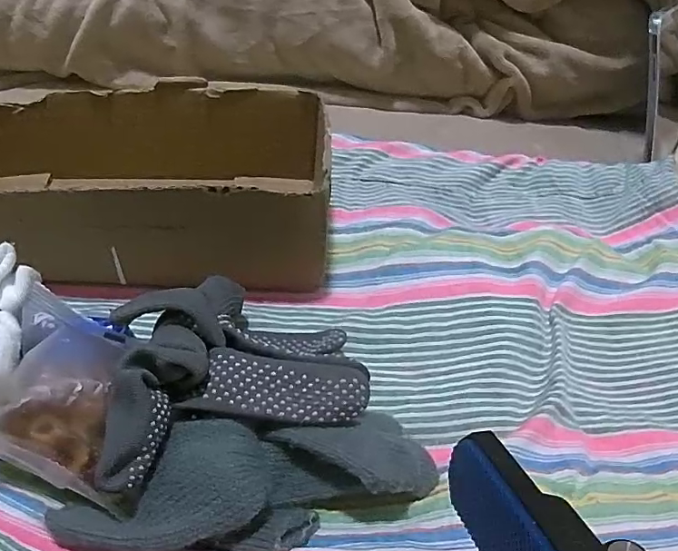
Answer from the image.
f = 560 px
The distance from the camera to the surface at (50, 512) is 169 millimetres.
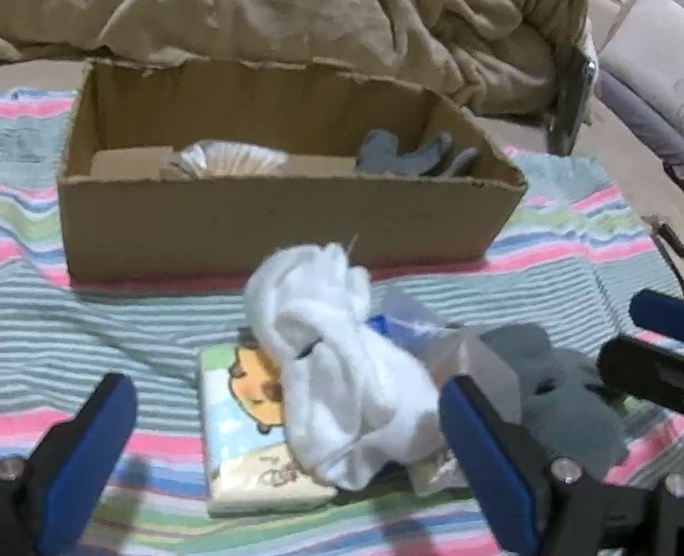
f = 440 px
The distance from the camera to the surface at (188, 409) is 165 millimetres.
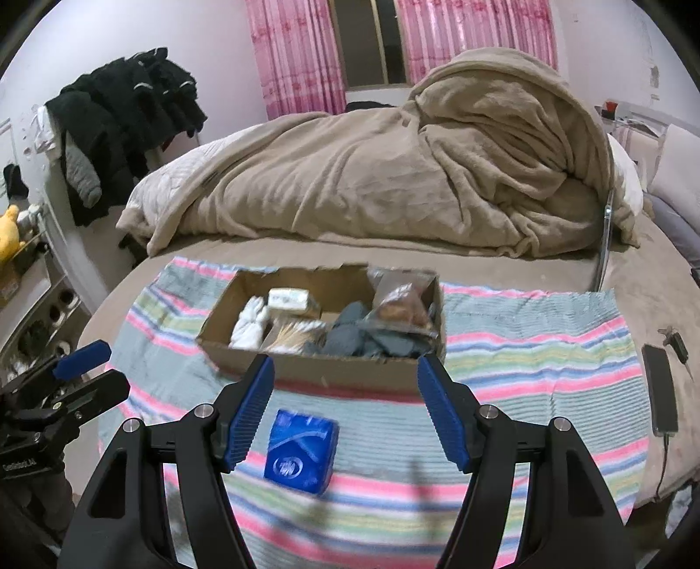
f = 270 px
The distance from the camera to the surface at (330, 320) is 342 millimetres.
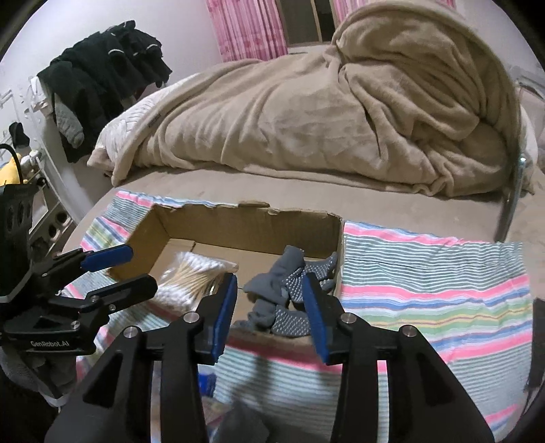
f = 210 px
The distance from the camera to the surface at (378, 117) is 287 millimetres.
